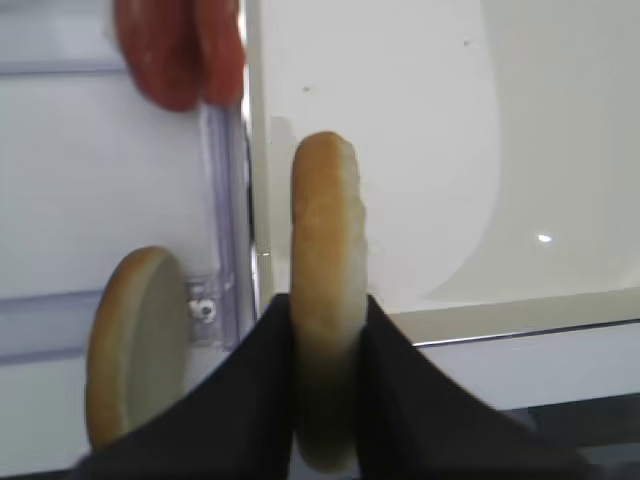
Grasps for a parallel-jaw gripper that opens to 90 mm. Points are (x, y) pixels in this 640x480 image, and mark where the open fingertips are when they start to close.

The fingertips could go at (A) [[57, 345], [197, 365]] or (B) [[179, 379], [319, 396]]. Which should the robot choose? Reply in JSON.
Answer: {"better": "A", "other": "misses"}

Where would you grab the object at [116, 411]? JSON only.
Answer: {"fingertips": [[39, 369], [217, 330]]}

